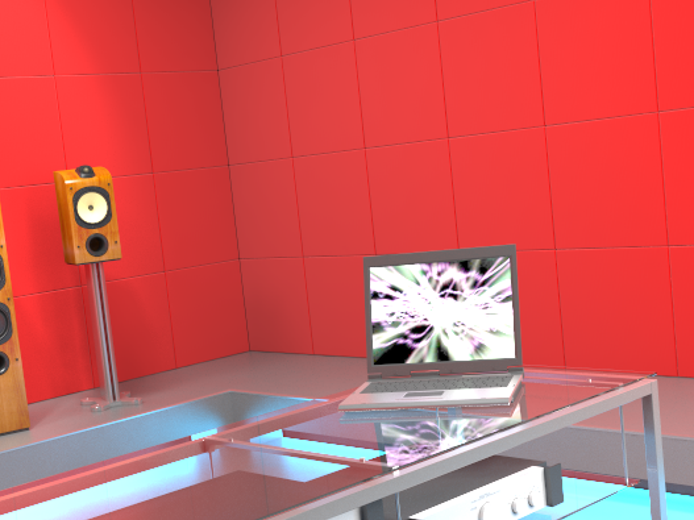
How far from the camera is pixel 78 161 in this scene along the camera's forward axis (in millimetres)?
5524

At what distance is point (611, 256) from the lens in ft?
15.2

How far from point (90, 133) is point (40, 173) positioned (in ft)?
1.13

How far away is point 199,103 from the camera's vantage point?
605 centimetres

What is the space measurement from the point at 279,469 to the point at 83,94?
3.96 meters

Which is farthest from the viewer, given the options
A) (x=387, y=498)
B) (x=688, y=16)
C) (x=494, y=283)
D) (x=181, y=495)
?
(x=688, y=16)

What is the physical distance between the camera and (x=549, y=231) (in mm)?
4827

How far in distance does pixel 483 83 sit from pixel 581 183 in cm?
62

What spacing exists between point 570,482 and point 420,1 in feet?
10.3

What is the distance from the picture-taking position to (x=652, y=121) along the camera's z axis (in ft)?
14.6

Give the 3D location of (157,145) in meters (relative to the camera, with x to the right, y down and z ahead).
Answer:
(-0.96, -0.58, 5.86)

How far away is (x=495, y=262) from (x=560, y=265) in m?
2.33

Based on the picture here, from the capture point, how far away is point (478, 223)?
5.08 m

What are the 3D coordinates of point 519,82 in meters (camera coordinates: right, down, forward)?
(0.70, -0.72, 4.84)

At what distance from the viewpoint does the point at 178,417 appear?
494cm

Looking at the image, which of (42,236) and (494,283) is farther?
(42,236)

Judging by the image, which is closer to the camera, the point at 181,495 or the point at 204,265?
the point at 181,495

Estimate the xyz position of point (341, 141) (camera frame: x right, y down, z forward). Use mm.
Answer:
(-28, -562, 5581)

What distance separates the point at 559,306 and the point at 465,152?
78 centimetres

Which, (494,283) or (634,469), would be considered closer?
(494,283)

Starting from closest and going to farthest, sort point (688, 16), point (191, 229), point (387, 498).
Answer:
point (387, 498) → point (688, 16) → point (191, 229)

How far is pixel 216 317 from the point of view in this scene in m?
6.11

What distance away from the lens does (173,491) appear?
1864mm
